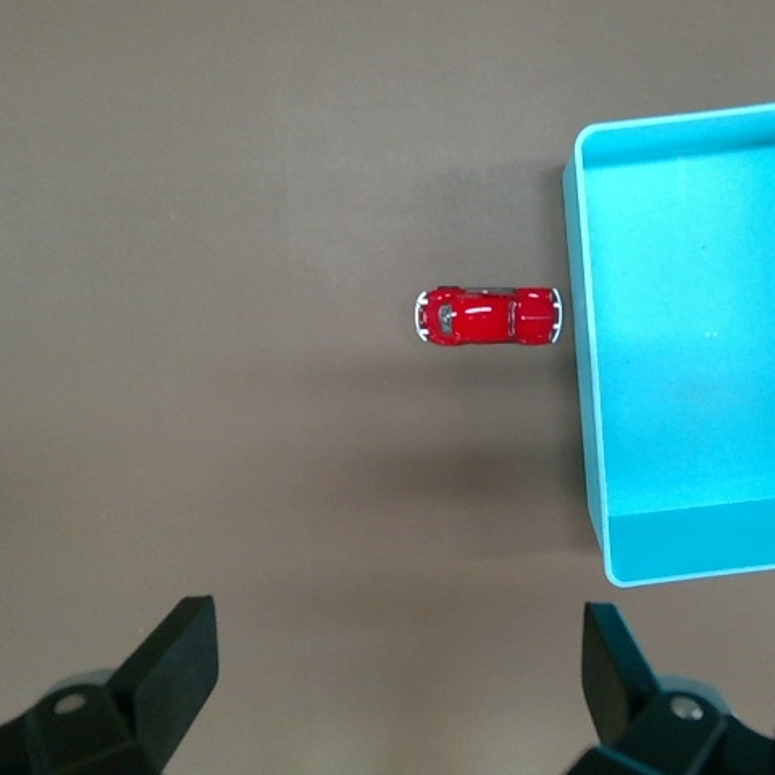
**Fingertips: closer than 5 in to the toy located at (454, 315)?**
No.

